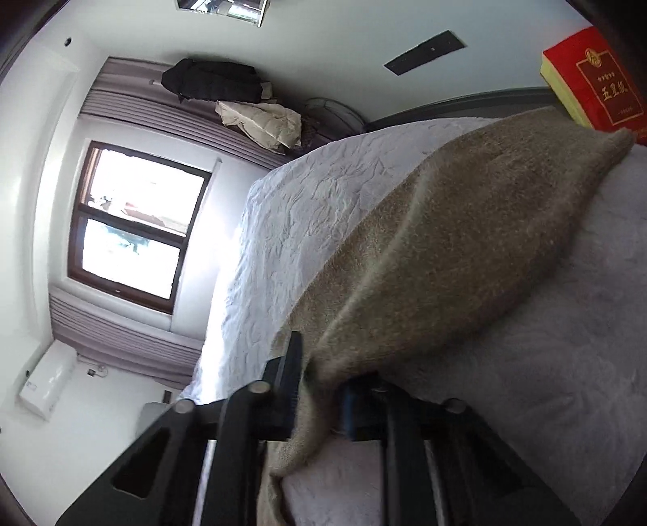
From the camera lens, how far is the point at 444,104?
85.2cm

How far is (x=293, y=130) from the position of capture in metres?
1.326

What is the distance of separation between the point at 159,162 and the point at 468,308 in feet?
7.451

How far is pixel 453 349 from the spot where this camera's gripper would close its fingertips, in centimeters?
7.0

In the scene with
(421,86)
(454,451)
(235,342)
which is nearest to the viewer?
(454,451)

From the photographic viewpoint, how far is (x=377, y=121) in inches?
53.85

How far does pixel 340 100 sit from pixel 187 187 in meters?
1.402

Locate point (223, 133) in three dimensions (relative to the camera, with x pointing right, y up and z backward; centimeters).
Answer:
(-68.9, 105.2, -151.8)

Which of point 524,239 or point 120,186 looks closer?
point 524,239

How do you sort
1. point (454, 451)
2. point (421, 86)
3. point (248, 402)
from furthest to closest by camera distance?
point (421, 86) > point (248, 402) > point (454, 451)

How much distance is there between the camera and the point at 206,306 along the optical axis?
2039 mm

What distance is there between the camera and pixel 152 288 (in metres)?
2.038

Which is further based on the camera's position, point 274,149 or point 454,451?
point 274,149

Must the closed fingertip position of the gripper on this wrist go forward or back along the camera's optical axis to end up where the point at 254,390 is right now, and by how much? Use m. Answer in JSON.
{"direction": "back", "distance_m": 0.052}

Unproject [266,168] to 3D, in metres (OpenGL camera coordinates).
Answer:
(-0.385, 0.820, -1.734)

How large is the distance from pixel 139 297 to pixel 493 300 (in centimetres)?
261.0

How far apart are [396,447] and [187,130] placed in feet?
6.583

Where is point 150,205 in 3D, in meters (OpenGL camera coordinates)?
(-1.463, 0.627, -1.765)

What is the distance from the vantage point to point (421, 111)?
101.0cm

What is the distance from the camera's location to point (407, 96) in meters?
0.966

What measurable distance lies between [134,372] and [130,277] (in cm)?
102.5

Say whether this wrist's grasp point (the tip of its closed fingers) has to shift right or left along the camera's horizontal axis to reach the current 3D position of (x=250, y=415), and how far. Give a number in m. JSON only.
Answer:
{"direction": "left", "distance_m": 0.022}

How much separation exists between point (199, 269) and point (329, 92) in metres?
1.659

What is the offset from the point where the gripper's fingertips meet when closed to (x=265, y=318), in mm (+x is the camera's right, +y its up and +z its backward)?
(-87, -32, -270)

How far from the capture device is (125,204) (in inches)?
65.90

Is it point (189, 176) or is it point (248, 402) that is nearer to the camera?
point (248, 402)

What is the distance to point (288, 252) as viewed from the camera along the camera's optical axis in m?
0.312
